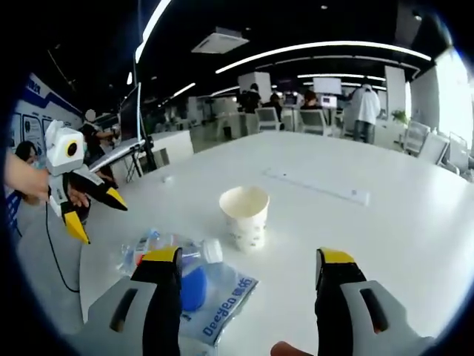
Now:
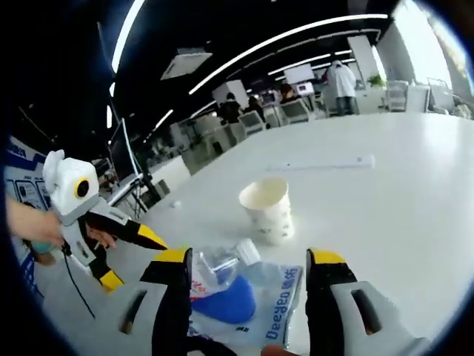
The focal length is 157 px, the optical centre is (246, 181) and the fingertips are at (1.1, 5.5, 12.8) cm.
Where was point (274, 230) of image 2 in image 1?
[244, 238]
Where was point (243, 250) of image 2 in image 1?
[207, 250]
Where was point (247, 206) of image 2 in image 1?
[224, 210]
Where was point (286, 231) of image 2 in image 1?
[256, 242]
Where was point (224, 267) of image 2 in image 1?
[186, 257]
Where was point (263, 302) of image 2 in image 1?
[211, 300]
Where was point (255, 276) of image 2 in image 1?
[214, 274]
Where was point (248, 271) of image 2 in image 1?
[209, 267]
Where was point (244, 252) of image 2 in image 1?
[208, 252]
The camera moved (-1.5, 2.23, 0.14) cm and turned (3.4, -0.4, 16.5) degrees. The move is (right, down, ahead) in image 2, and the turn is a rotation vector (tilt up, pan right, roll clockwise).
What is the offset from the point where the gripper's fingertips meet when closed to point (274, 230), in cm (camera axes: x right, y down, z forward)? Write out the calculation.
In image 1: (244, 238)
Lens distortion: small
Corrected for the turn = (244, 238) rotated by (-3.4, 0.4, -16.5) degrees = (263, 247)
Parallax in y = 247 - 230 = 17 px
Pixels from centre = 247 - 181 = 66 px
Depth = (focal length * move down - pixels from centre * move ahead) / parallax = (157 * 2.23 - 66 * 0.14) / 17 = (350.11 - 9.24) / 17 = 340.87 / 17 = 20.1 cm
Right of the camera ~ 3.8 cm
Down from the camera ~ 6.6 cm
From the fingertips = (right, down, depth) - fingertips = (3.8, 6.6, 20.1) - (1.1, 5.5, 12.8) = (2.7, 1.1, 7.3) cm
Between the fingers? no
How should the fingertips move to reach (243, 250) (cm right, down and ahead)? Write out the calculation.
In image 1: (207, 250)
Lens distortion: too large to triangulate
Depth by eye ~ 16.4 cm
Right of the camera ~ -0.3 cm
Down from the camera ~ 7.8 cm
From the fingertips = (right, down, depth) - fingertips = (-0.3, 7.8, 16.4) - (1.1, 5.5, 12.8) = (-1.4, 2.3, 3.6) cm
Between the fingers? no
